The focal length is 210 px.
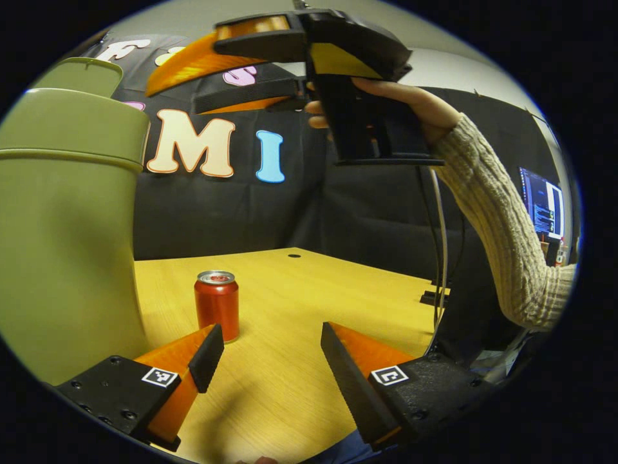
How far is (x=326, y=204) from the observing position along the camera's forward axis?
1132 millimetres

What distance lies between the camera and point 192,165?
592 millimetres

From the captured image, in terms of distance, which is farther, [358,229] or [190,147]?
[358,229]

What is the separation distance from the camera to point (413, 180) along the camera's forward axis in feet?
2.729

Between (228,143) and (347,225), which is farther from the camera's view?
(347,225)

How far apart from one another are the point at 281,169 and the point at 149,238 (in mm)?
660

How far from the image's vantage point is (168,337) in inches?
7.25

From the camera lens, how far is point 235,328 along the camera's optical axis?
214 millimetres

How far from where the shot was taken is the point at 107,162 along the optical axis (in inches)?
2.34

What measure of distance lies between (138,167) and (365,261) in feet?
3.051

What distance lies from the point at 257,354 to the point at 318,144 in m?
1.194

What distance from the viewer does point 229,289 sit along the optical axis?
205 millimetres

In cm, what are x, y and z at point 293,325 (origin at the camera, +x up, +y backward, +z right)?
(-15.5, -27.2, -1.8)

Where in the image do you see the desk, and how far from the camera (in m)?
[286,309], 0.330 m

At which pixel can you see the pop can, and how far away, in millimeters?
(216, 305), 194 millimeters

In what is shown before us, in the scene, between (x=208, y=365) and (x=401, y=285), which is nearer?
(x=208, y=365)

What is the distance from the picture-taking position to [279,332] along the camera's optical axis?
0.250 metres

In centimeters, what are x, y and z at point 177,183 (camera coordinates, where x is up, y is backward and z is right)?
(18.8, -56.2, -42.3)

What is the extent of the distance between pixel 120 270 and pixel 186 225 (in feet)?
2.014
